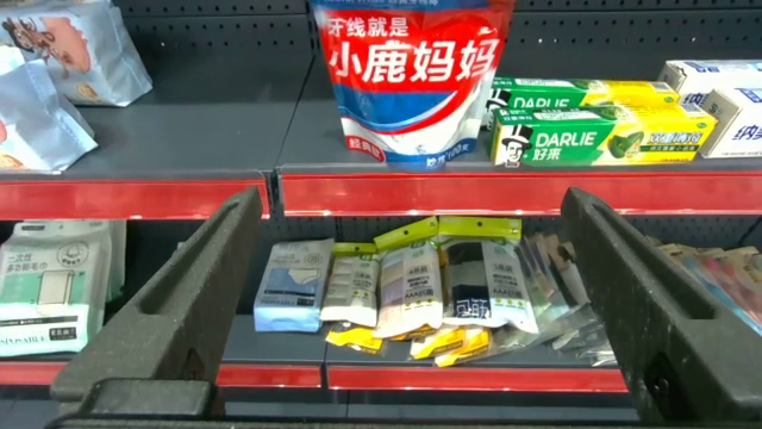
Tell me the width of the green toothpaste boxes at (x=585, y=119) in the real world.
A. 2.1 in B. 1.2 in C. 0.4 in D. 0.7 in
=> A
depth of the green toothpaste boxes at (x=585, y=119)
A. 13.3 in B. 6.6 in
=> A
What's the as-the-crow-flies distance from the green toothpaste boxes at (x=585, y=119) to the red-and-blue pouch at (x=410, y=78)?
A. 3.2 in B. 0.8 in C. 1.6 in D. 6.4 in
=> D
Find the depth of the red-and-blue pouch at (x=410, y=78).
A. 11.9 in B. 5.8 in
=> A
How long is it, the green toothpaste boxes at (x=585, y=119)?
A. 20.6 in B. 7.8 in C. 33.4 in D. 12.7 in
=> B
